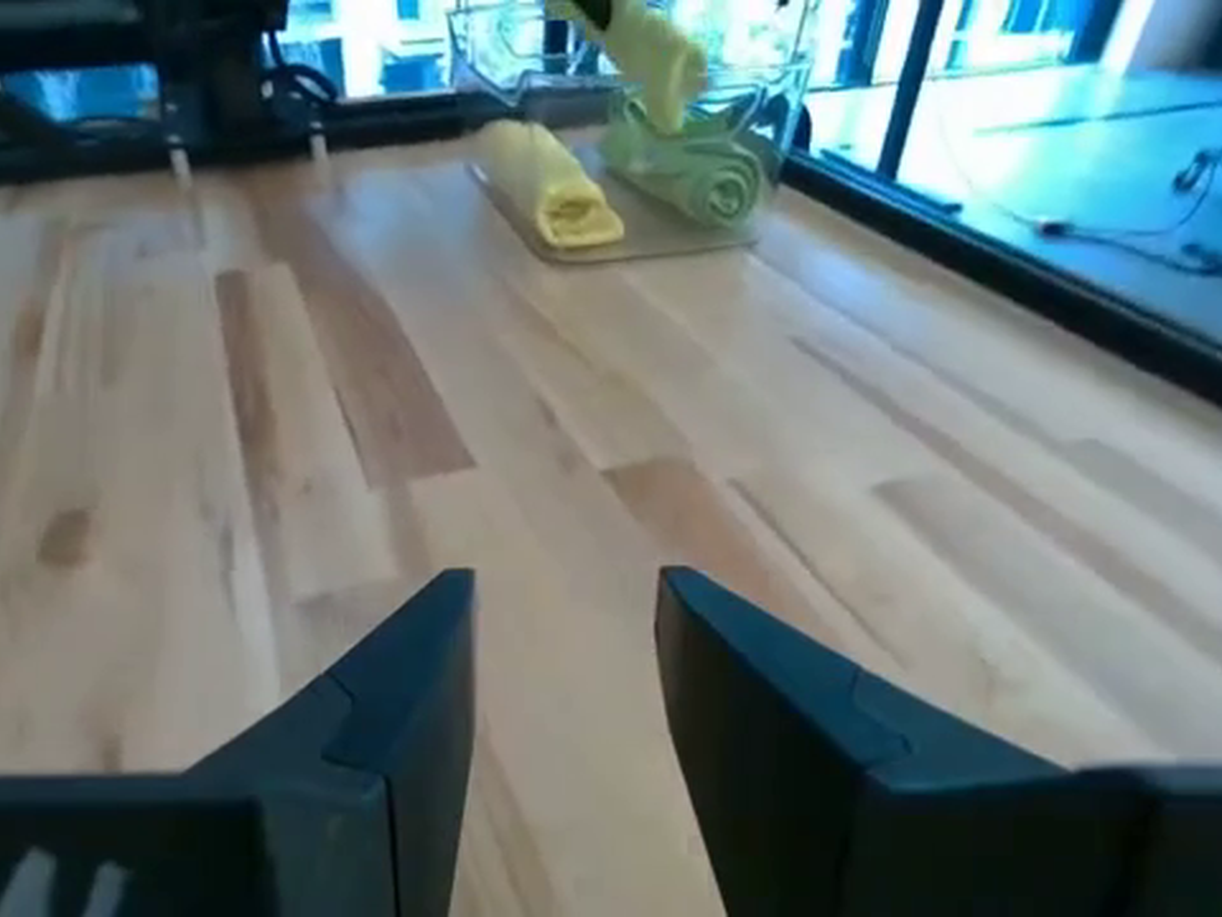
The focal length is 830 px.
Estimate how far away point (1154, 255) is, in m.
2.661
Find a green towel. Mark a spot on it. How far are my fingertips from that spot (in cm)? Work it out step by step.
Where the fingertips would meet: pixel (575, 601), depth ~ 10.9 cm
Green towel: pixel (701, 166), depth ~ 50.3 cm
Forward = object depth - fingertip depth = 50.3 - 10.9 = 39.4 cm
Right of the fingertips ~ 11.5 cm
Down from the fingertips ~ -19.8 cm
Total distance = sqrt(forward**2 + right**2 + down**2) = sqrt(39.4**2 + 11.5**2 + (-19.8)**2) = 45.6 cm
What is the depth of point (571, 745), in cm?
22.5
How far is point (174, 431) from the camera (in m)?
0.351
